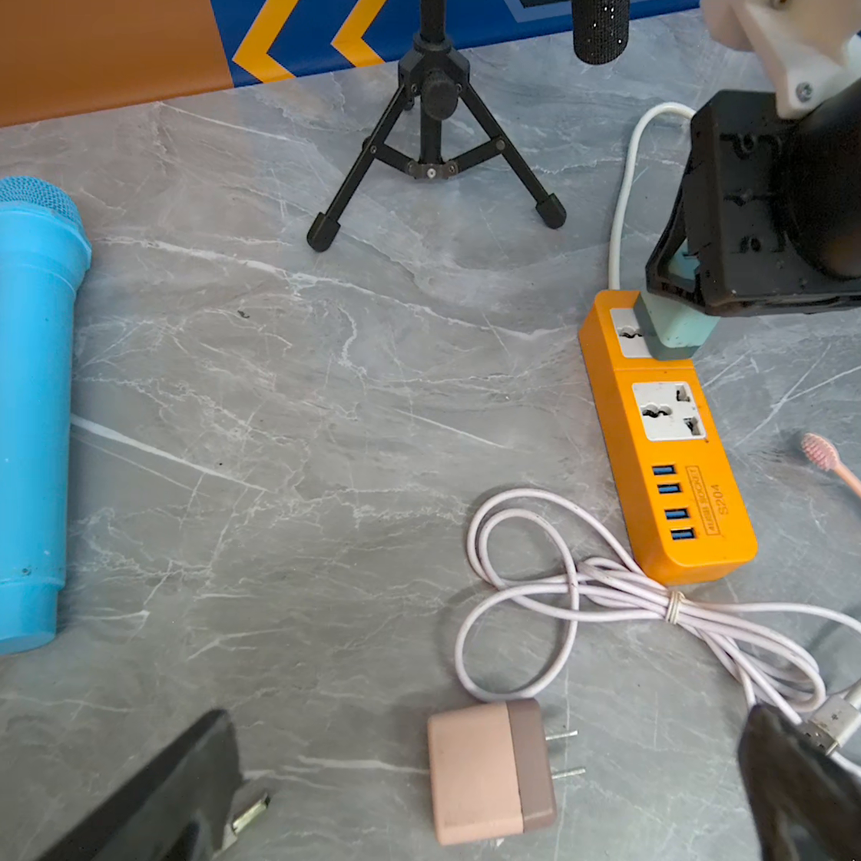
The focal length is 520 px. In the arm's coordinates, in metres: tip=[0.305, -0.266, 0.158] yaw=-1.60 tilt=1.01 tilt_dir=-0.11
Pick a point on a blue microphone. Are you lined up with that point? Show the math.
Blue microphone: at (29, 241)
Going straight down, the gripper lands at: (450, 751)
Gap right in the picture ≈ -0.223 m
Gap up in the picture ≈ 0.209 m
Picture right, in the arm's axes = (cos(yaw), sin(yaw)) = (cos(-1.60), sin(-1.60)) = (-0.029, -1.000)
Picture up, in the arm's axes = (-sin(yaw), cos(yaw)) = (1.000, -0.029)
Move = gap right * picture right + gap up * picture up = -0.223 * (-0.029, -1.000) + 0.209 * (1.000, -0.029) = (0.215, 0.217) m
New position = tip + move = (0.305, -0.266) + (0.215, 0.217) = (0.520, -0.049) m
Length of the move = sqrt(0.215^2 + 0.217^2) = 0.305 m
Lined up (within 0.02 m)? 0.305 >= 0.02, so no
